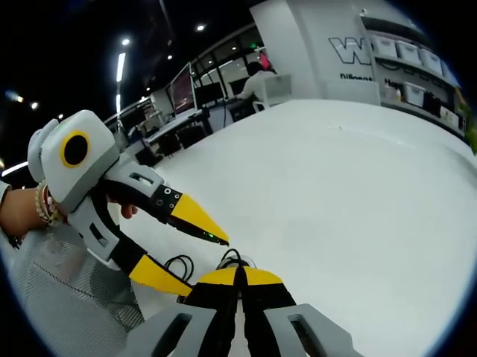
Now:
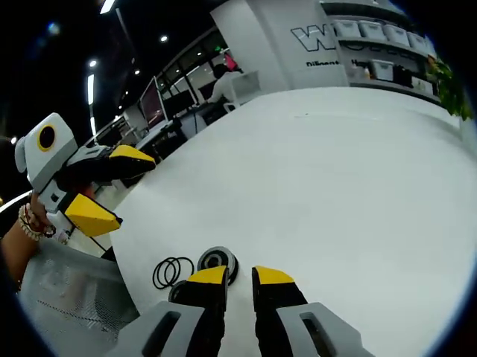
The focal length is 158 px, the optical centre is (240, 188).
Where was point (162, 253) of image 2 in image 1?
[173, 245]
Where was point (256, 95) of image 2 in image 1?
[287, 99]
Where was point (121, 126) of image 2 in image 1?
[147, 108]
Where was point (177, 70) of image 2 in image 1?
[210, 61]
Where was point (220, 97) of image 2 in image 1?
[251, 95]
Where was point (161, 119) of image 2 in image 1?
[189, 107]
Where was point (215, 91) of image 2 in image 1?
[245, 88]
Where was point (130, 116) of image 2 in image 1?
[156, 99]
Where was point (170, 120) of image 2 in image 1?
[199, 109]
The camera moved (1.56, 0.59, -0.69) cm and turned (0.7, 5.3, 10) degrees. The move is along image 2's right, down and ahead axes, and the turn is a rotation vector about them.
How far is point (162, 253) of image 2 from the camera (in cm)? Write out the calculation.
Match in image 1: (173, 245)
Lens distortion: too large to triangulate
Estimated depth ≈ 20.3 cm
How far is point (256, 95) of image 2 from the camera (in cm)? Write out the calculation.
Match in image 1: (287, 99)
Lens distortion: too large to triangulate
Estimated depth ≈ 173.3 cm
